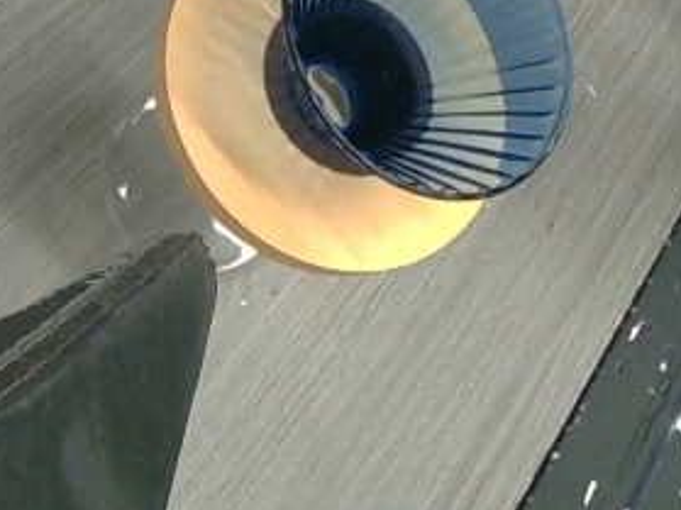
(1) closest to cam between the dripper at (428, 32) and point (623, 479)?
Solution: dripper at (428, 32)
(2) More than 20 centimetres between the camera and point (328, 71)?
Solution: yes
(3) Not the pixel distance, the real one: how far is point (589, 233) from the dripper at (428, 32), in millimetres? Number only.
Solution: 259
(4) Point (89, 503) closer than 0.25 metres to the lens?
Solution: yes
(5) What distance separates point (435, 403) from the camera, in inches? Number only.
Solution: 18.6
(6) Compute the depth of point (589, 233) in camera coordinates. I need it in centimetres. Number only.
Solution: 53.4
